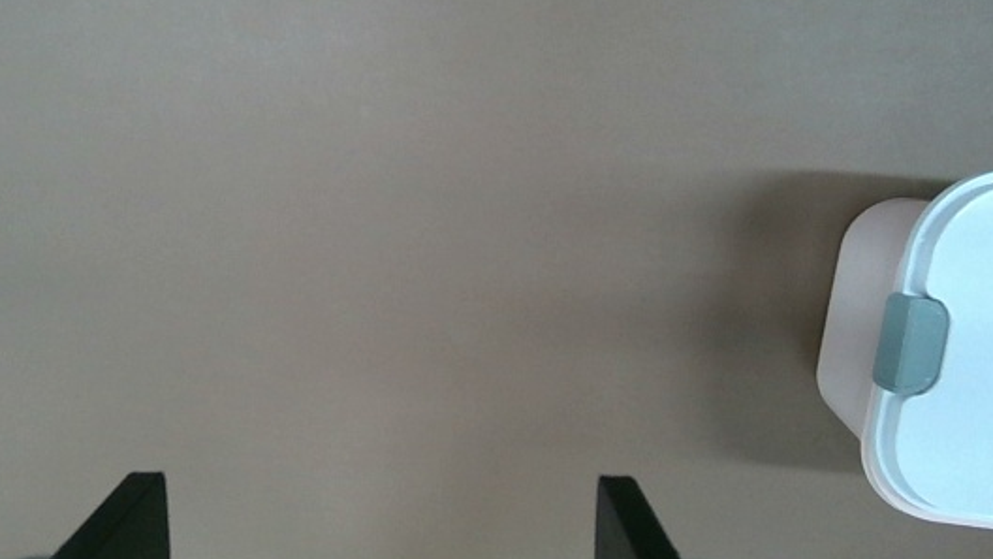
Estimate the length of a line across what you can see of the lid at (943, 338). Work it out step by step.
Real size ≈ 22.4 cm
Edges: (943, 194), (943, 520)
Size in pixels = 520 − 194 = 326 px
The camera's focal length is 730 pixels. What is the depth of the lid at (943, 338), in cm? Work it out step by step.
Depth = focal length × real size / size in pixels = 730 × 22.4 / 326 = 50.2 cm
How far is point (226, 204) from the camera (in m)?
0.637
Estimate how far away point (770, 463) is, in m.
0.655
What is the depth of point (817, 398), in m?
0.642
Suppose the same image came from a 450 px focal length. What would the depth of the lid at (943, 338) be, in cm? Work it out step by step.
Depth = focal length × real size / size in pixels = 450 × 22.4 / 326 = 30.9 cm
